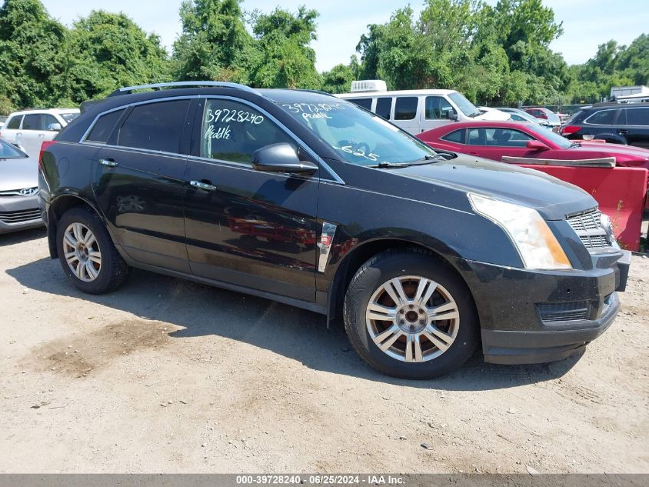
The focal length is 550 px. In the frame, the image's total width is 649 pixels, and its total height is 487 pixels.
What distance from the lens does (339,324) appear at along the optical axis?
4.42 meters

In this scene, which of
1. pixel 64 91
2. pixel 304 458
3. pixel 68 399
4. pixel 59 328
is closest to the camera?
pixel 304 458

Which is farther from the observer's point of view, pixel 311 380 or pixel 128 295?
pixel 128 295

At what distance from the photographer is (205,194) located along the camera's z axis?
4027 mm

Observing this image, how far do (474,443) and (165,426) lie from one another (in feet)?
5.46

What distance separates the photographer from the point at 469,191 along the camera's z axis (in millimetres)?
3274

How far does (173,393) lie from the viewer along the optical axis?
3355 mm

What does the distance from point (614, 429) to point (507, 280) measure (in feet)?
3.18

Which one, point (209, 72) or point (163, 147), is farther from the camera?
point (209, 72)

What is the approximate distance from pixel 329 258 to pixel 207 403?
3.82 ft

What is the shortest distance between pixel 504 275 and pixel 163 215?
263cm

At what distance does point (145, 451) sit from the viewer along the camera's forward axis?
2.80 m

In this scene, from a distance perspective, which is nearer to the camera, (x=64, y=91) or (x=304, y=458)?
(x=304, y=458)

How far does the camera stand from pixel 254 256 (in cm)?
388

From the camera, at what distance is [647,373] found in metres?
3.55

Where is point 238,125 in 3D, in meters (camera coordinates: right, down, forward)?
(-0.64, -0.88, 4.07)

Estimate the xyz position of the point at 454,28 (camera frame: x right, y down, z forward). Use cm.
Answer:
(839, -1386, 3510)

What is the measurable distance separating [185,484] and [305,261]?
5.18 ft

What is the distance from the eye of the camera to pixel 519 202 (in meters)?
3.23

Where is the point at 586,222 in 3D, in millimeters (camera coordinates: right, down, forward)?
(1646, -130, 3429)

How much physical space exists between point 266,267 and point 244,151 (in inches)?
34.3

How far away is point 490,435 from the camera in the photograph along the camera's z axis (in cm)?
291

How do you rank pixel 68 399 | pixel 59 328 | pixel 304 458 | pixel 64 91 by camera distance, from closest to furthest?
pixel 304 458 < pixel 68 399 < pixel 59 328 < pixel 64 91
